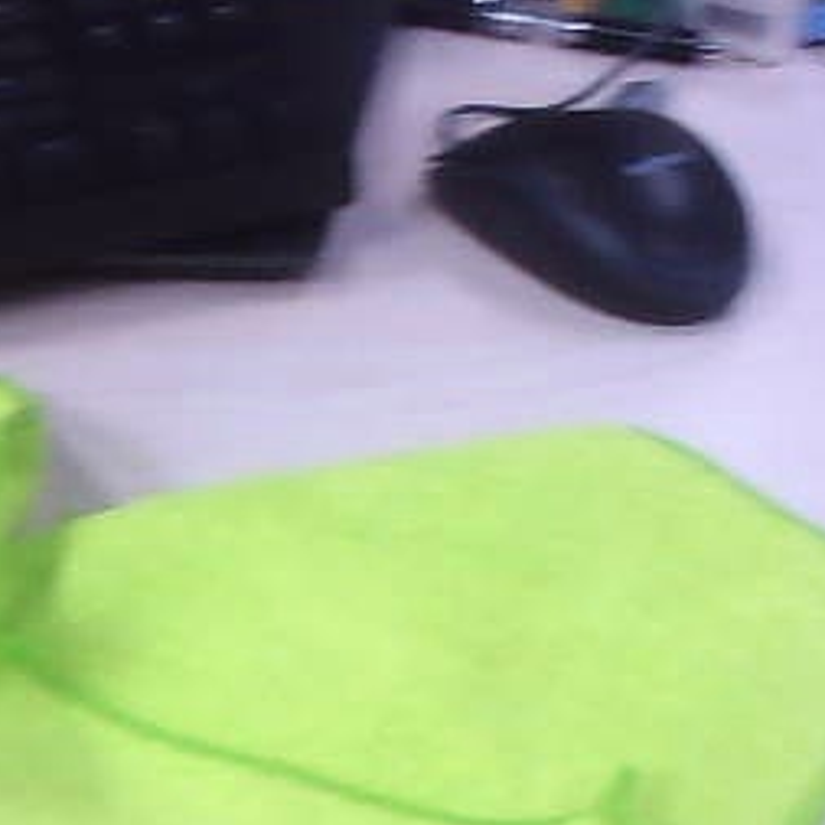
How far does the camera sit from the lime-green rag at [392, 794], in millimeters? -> 258
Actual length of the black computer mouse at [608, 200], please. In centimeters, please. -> 8.7
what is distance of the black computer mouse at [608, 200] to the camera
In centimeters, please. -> 39.0
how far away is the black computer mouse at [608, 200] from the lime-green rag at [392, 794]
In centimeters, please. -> 19.6
